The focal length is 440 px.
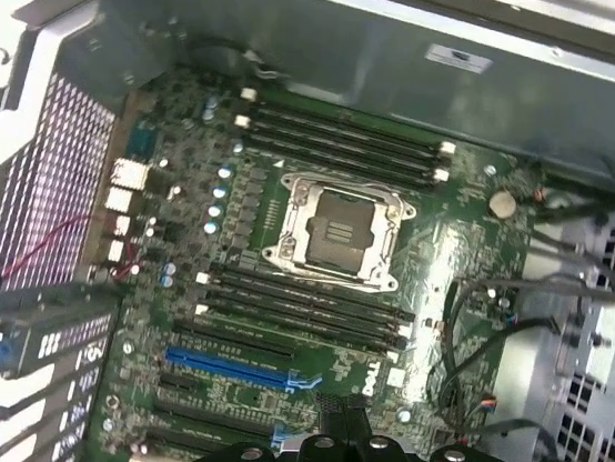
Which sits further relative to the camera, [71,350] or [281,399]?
[281,399]

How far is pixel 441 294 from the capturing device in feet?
1.069

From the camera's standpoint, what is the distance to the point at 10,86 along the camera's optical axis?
0.194 metres

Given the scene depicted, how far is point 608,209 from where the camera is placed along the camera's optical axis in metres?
0.339

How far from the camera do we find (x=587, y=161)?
0.305 m

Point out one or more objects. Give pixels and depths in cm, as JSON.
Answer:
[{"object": "motherboard", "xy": [332, 299], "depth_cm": 32.2}]

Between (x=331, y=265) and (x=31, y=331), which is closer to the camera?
(x=31, y=331)

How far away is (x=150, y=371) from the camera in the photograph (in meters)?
0.322

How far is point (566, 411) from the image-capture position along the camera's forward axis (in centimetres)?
32.6

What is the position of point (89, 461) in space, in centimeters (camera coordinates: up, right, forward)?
(-17.1, -16.1, 31.8)

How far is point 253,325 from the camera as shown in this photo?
323 mm

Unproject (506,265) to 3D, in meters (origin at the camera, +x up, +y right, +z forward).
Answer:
(-0.027, 0.153, 0.328)

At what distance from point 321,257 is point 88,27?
0.198 m

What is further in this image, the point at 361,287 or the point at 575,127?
the point at 361,287

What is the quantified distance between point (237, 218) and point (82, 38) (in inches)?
6.06

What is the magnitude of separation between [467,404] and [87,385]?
27.6 centimetres

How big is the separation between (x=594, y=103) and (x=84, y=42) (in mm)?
248

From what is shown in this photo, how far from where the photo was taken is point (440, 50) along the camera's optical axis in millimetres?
218
